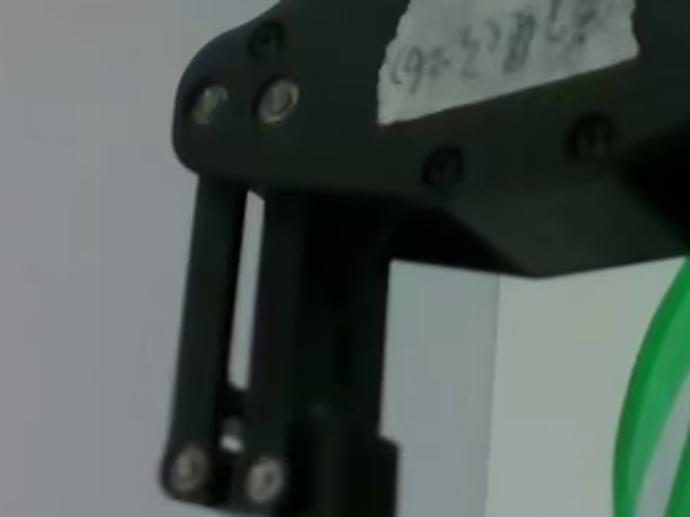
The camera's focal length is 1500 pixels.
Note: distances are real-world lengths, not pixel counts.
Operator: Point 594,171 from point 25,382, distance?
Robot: I get 0.462 meters.
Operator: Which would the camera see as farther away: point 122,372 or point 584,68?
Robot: Point 122,372 is farther.
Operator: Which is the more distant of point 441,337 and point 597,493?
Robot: That's point 441,337.
